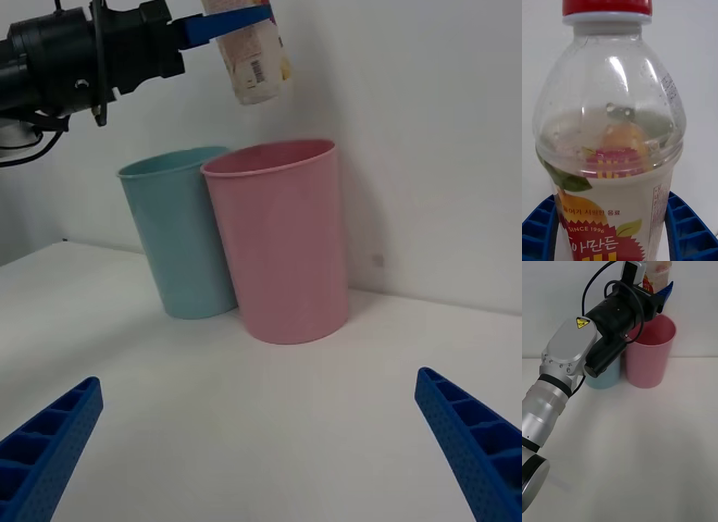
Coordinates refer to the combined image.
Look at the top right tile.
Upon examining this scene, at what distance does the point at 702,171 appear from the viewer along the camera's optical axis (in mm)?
384

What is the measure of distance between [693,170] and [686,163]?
32mm

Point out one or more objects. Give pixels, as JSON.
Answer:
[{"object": "PET bottle", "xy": [610, 142]}]

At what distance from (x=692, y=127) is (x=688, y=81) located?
0.081 meters

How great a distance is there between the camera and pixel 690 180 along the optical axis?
35.9 centimetres

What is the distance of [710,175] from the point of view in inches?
16.30

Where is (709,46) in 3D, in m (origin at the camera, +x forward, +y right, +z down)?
(0.317, 0.149, -0.139)

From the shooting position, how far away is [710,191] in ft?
1.404

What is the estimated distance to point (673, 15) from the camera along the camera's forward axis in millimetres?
253

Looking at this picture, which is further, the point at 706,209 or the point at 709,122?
the point at 706,209

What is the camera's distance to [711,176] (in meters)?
0.420

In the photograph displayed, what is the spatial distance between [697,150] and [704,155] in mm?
32

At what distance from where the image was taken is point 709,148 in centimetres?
38.4

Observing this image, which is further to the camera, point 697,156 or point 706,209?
point 706,209

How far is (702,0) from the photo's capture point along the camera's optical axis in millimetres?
282

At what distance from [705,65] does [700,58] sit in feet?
0.065

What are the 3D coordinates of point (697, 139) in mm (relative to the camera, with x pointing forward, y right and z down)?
(347, 143, 18)
